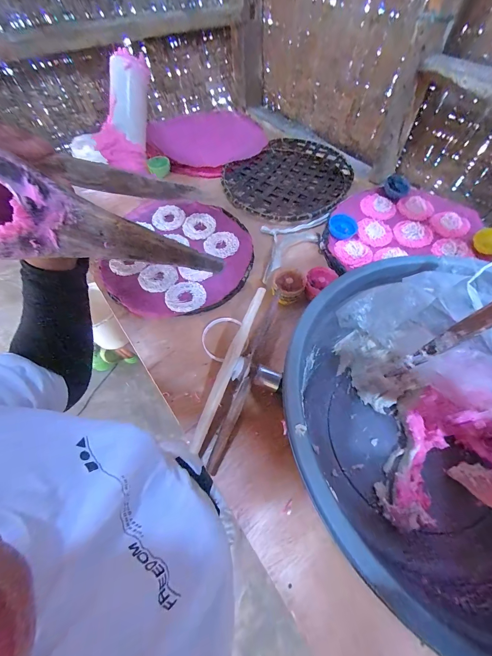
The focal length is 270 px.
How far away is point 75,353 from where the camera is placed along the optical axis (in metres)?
0.36

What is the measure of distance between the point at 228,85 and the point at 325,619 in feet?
5.25

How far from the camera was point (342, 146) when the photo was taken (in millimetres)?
960

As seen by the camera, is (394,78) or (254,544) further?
(394,78)

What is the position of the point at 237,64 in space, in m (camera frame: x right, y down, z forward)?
(-0.033, -1.018, 1.026)

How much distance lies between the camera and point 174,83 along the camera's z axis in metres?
1.09

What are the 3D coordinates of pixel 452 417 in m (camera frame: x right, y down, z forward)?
(0.301, 0.131, 0.388)

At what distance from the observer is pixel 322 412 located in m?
0.43

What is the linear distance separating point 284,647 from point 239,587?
22.3 centimetres

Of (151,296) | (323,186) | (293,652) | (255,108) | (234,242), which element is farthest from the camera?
(255,108)

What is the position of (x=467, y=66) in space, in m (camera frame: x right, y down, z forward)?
(0.474, -0.558, 0.568)

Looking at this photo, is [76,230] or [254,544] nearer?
[76,230]

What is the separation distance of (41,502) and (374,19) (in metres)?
1.20

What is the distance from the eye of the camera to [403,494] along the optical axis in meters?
0.35

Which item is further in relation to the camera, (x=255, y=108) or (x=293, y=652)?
(x=255, y=108)

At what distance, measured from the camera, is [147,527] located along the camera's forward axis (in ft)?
0.78

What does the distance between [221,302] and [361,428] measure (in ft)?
1.10

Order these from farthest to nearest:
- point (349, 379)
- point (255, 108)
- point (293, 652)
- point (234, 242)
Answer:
1. point (255, 108)
2. point (293, 652)
3. point (234, 242)
4. point (349, 379)

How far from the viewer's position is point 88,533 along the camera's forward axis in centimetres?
20.3

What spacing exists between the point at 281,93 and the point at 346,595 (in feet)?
4.61

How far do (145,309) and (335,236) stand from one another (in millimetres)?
428

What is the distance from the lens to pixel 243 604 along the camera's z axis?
3.218 ft

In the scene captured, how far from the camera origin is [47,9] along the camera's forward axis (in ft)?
2.80
